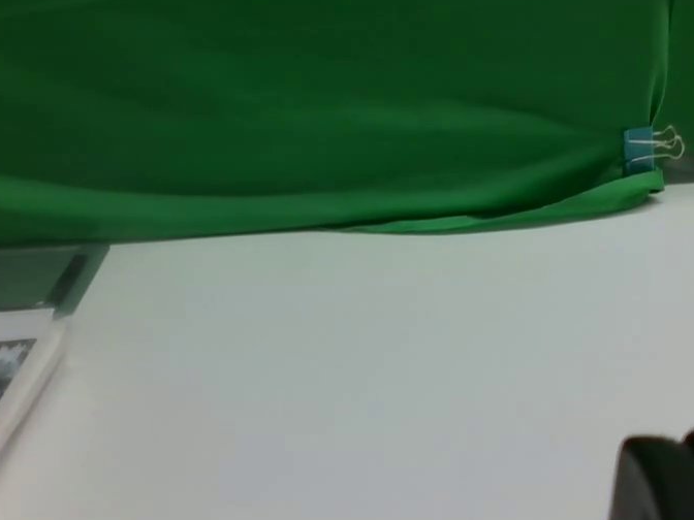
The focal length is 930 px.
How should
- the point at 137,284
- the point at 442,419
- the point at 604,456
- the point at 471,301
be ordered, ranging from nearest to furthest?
the point at 604,456 → the point at 442,419 → the point at 471,301 → the point at 137,284

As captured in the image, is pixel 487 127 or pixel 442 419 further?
pixel 487 127

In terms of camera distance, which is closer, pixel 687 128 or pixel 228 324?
pixel 228 324

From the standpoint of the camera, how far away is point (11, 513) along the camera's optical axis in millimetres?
393

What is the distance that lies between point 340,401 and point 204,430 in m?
0.07

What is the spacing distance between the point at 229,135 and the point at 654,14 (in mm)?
276

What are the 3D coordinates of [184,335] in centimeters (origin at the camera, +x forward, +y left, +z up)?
(51.9, 9.0, -4.2)

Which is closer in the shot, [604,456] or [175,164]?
[604,456]

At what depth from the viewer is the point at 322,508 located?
0.38 m

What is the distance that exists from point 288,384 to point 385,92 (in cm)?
22.6

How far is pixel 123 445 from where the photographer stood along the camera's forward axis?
0.43m

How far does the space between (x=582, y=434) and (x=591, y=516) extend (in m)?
0.05

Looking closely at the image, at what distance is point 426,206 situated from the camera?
62.6cm

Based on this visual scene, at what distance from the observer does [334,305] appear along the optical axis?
1.748 feet

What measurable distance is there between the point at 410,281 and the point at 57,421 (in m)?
0.21

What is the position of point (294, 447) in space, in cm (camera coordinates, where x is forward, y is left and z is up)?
(41.7, 2.3, -8.4)

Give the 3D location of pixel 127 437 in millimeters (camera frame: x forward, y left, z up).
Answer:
(436, 102, -83)

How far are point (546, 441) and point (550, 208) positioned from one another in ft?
0.79

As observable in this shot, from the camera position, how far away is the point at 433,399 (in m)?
0.44

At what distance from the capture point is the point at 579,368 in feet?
1.48

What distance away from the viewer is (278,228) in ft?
2.09

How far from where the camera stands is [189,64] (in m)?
0.60

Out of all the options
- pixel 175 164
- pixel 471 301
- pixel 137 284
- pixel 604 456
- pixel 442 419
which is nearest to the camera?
pixel 604 456
